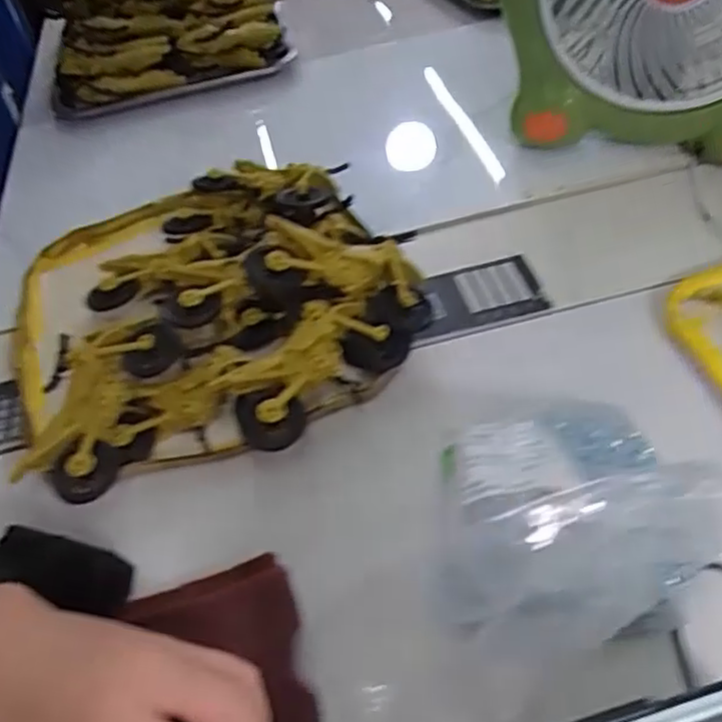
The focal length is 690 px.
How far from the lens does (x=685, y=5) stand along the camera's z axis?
467 mm

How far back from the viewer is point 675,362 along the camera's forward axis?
409 millimetres

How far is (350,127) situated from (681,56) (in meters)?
0.426

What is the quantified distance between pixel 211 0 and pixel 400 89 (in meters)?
0.227

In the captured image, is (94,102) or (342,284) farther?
(94,102)

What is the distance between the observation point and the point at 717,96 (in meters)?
0.506

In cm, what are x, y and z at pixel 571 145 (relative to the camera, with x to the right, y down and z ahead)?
(17.1, -17.5, 56.0)

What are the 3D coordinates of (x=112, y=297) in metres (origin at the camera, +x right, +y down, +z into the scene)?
(-0.172, -0.044, 0.476)

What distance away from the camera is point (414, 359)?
1.453 ft

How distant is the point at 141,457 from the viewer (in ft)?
1.304

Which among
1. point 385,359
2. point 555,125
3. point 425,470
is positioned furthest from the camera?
point 555,125

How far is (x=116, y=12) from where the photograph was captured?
0.679 m

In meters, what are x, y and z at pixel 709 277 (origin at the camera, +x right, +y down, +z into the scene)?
(0.225, -0.054, 0.445)

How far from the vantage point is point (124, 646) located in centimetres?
27.3

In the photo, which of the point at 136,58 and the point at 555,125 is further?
the point at 136,58

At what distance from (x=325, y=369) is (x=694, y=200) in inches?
12.31

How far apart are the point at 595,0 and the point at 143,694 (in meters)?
0.533

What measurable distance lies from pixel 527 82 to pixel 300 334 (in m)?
0.280

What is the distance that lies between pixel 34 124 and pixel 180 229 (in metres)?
0.294

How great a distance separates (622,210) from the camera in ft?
1.699

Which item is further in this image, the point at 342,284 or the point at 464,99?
the point at 464,99

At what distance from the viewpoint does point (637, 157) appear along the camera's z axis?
550 millimetres

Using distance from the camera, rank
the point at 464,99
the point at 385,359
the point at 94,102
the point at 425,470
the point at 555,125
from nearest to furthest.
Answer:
the point at 425,470 → the point at 385,359 → the point at 555,125 → the point at 94,102 → the point at 464,99
